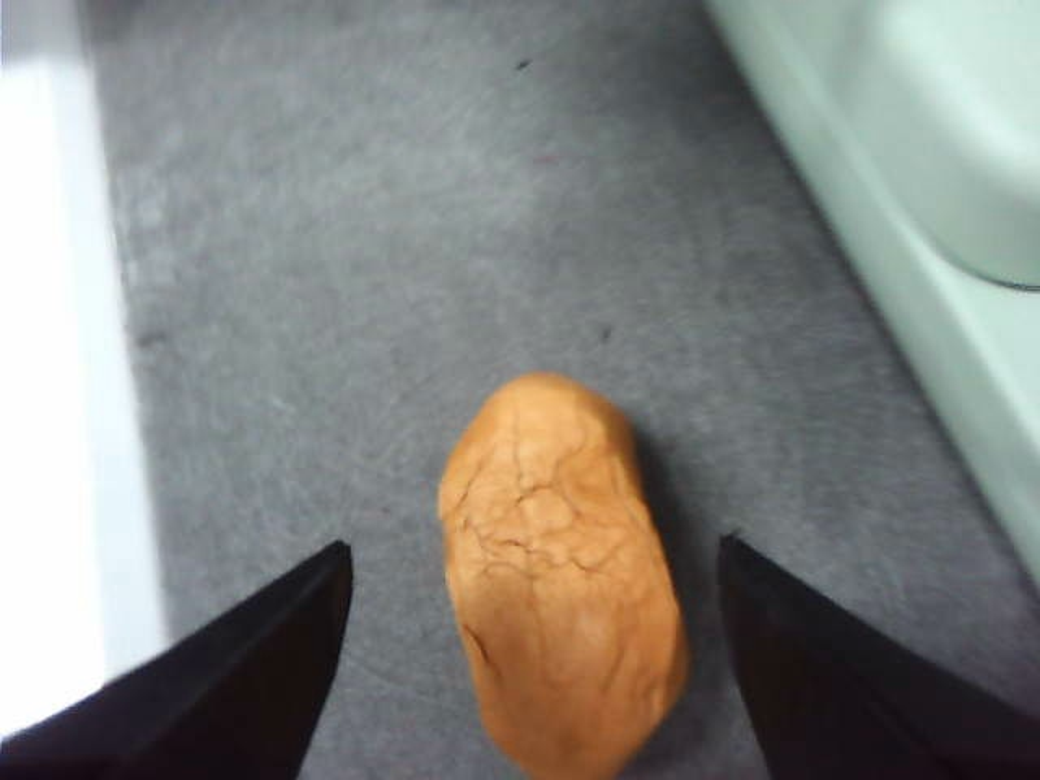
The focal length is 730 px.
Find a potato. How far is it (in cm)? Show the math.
Pixel: (569, 618)
Edge pixels: (454, 605), (662, 551)
Size in pixels = √((662 − 454)² + (605 − 551)²) = 215 px
Actual size ≈ 4.6 cm
Distance from the camera = focal length × actual size / size in pixels = 730 × 4.6 / 215 = 15.6 cm
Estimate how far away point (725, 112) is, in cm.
24.9
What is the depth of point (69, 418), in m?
0.23
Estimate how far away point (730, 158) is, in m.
0.24
